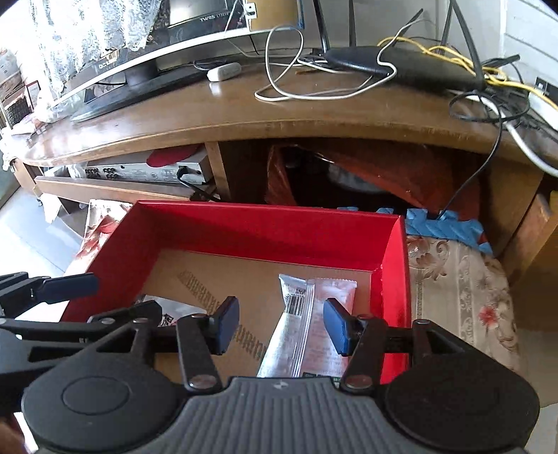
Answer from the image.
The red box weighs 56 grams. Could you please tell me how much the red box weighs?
The red box weighs 56 grams.
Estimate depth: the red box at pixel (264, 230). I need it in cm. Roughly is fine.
It's 25 cm away.
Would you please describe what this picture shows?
A black gripper is in front of an open red box with shiny packets inside, below a curved wooden desk with cables on top.
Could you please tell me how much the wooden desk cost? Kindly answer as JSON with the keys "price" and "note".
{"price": null, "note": "The desk's price can't be told from the photo."}
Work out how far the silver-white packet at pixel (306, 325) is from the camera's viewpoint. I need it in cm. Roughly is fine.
20 cm, roughly.
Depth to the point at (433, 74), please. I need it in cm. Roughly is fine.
Depth: 25 cm.
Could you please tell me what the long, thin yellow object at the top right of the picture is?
It is a yellow cable.
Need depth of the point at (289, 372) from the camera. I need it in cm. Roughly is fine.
Around 17 cm.
